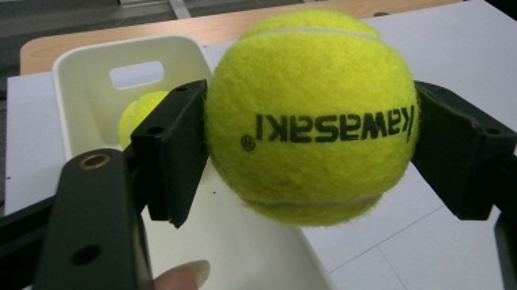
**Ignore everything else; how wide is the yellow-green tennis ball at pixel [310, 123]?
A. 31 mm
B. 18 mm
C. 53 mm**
C

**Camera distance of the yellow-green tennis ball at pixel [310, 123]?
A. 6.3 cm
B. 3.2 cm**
A

